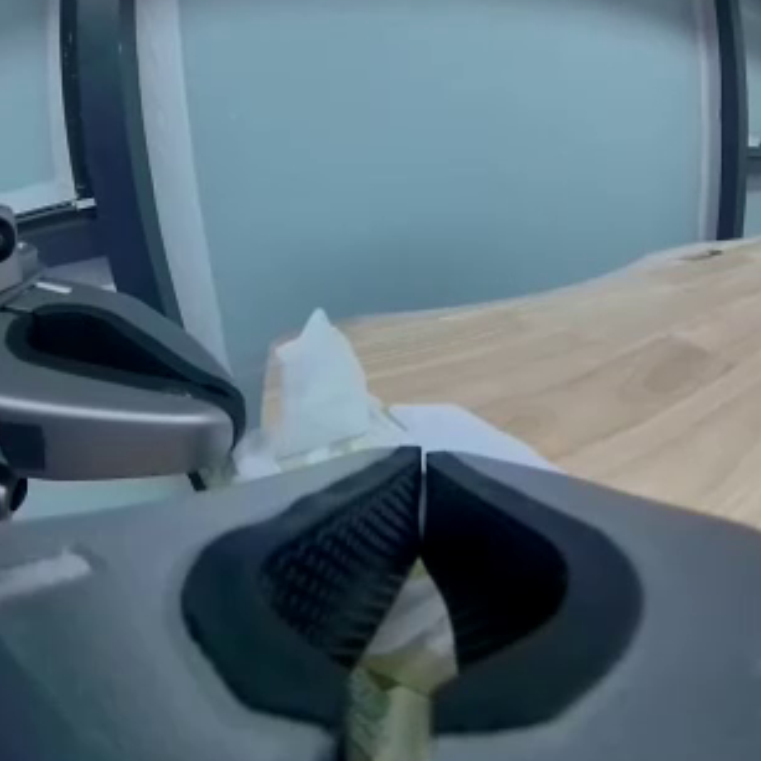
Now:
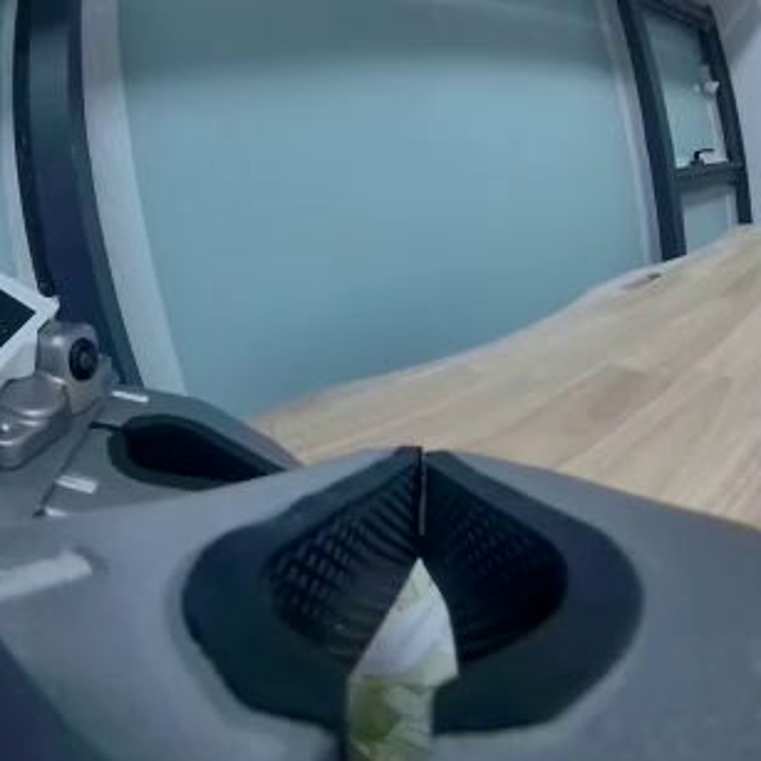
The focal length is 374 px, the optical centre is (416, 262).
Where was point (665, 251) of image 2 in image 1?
[722, 231]
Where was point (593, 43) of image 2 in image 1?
[679, 0]
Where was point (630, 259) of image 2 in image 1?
[687, 232]
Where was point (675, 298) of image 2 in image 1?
[737, 279]
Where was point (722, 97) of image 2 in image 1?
out of view
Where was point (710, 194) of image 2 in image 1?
out of view
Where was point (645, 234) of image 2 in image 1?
[705, 209]
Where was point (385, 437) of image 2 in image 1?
[424, 375]
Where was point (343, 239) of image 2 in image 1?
[394, 167]
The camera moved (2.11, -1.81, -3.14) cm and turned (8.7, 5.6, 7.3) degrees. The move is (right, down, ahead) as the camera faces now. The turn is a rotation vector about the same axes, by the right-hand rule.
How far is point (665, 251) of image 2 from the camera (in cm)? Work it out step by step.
Same point in image 1: (722, 231)
Lens distortion: too large to triangulate
Estimated depth ≈ 124.0 cm
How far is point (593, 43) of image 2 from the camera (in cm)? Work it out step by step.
Same point in image 1: (679, 0)
Lens distortion: too large to triangulate
Estimated depth ≈ 112.2 cm
